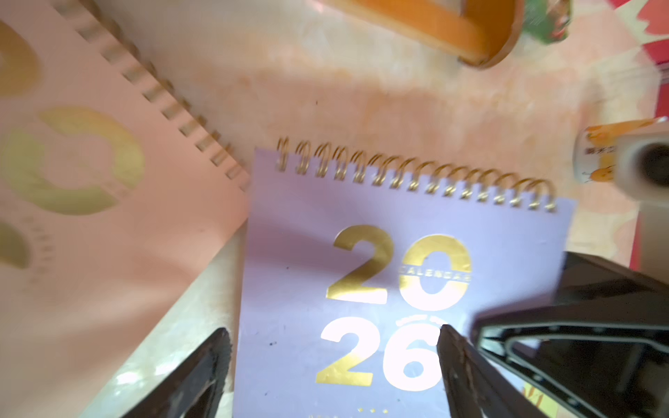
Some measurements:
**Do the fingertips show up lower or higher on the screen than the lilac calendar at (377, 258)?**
lower

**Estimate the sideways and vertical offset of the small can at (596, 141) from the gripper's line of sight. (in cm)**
34.0 to the right; 2.0 up

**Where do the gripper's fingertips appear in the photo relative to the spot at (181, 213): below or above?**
below

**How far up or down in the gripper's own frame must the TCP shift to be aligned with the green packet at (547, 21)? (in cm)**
13.1 up

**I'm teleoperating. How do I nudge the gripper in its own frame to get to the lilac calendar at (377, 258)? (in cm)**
2.1 to the right; 2.0 up; 2.1 forward

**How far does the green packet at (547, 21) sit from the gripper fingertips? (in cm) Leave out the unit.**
31.0

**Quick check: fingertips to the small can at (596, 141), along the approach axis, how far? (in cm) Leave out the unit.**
23.8

